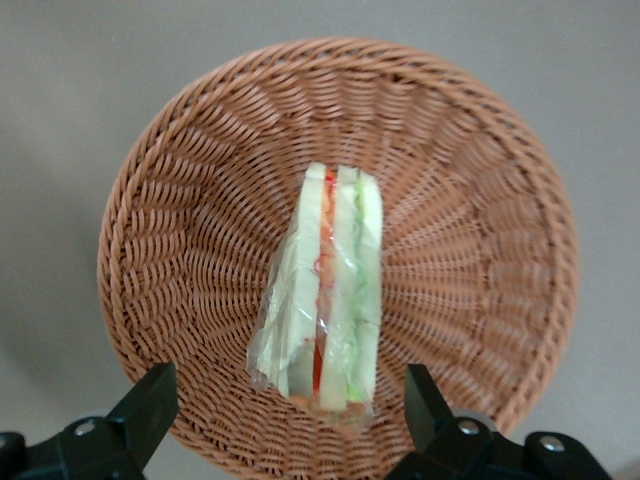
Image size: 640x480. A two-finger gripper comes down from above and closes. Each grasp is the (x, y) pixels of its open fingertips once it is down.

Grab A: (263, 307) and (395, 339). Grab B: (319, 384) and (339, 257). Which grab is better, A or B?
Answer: A

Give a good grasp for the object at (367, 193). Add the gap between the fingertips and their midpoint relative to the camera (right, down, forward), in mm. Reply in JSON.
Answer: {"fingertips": [[266, 286], [400, 331]], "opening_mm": 72, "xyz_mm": [6, 32, 198]}

